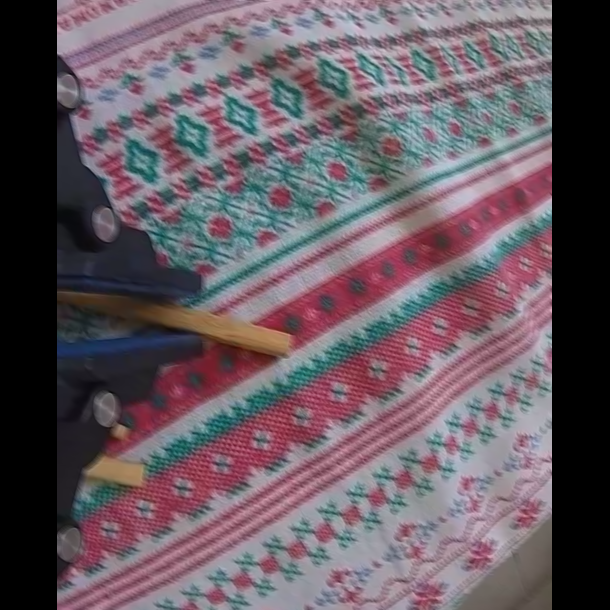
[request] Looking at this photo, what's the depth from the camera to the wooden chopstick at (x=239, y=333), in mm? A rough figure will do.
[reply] 127 mm
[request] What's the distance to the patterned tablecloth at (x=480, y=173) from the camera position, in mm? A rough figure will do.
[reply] 164 mm
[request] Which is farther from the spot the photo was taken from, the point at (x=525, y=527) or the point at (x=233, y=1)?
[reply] the point at (x=525, y=527)
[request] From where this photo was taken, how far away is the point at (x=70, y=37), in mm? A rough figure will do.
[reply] 117 mm
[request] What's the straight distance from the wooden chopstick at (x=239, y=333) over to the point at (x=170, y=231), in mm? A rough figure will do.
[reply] 37 mm
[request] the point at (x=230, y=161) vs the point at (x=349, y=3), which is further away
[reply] the point at (x=349, y=3)
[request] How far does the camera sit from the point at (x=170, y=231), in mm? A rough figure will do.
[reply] 126 mm
